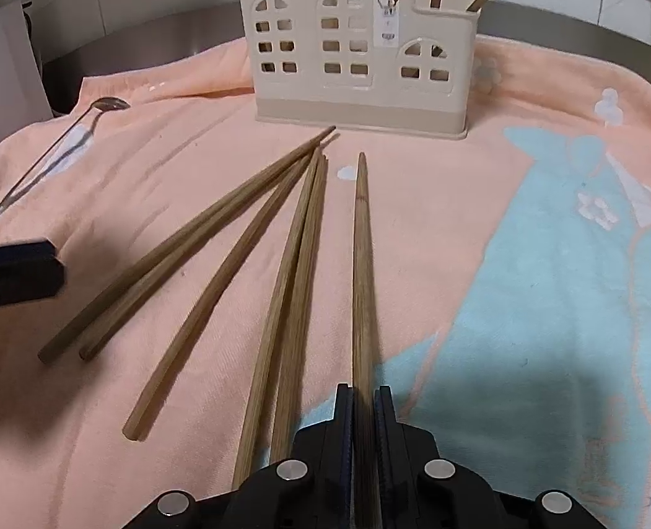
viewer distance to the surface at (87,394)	14.1 cm.
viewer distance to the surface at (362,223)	20.6 cm.
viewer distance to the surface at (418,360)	14.4 cm.
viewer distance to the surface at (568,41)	28.4 cm.
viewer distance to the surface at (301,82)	29.8 cm.
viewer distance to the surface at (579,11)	27.2 cm.
